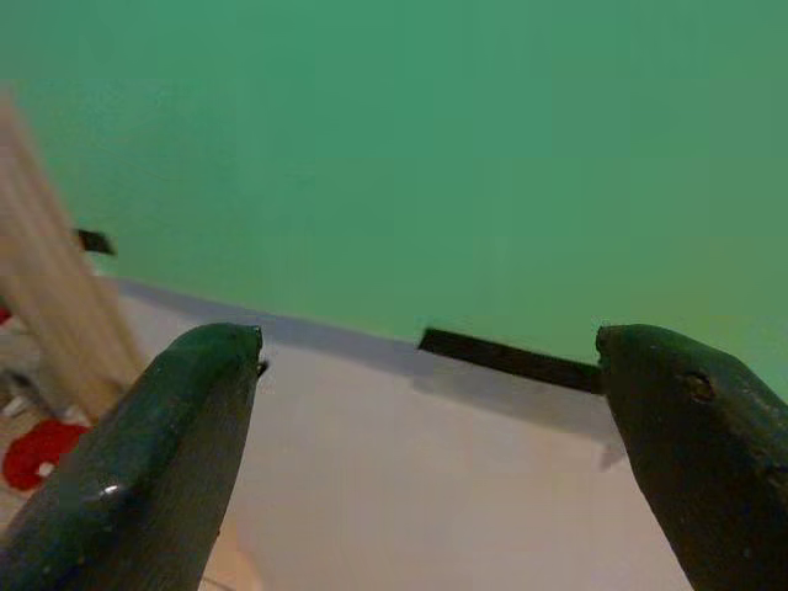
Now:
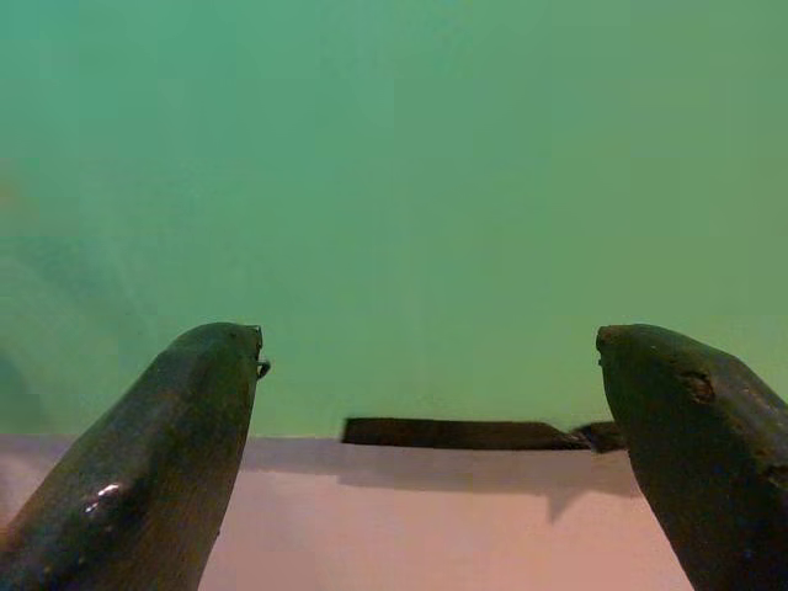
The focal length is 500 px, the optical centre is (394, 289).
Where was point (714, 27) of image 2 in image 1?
out of view
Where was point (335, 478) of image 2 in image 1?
[410, 382]
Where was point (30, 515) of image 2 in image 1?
on the gripper
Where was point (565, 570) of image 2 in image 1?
[615, 520]
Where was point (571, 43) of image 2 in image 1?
out of view
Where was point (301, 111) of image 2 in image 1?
out of view
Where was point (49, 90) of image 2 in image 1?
out of view
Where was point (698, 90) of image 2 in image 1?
out of view
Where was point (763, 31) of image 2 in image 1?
out of view
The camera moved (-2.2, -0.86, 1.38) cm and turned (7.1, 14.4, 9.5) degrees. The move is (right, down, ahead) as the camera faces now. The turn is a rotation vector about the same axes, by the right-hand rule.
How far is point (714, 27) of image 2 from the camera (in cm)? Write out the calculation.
Same point in image 1: out of view, so can't triangulate
Depth by eye ≈ 16.3 cm
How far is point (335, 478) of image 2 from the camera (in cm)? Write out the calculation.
Same point in image 1: (410, 382)
Lens distortion: small
Without the rotation = (410, 382) rotated by (-7.1, -14.4, -9.5) degrees = (303, 457)
Shift in x = 303 - 335 = -32 px
Pixels from centre = 303 - 394 = -91 px
Depth = (focal length * move right - pixels from centre * move ahead) / shift = (500 * (-2.2) - (-91) * 1.38) / (-32) = (-1100 - (-125.58)) / (-32) = -974.42 / (-32) = 30.5 cm
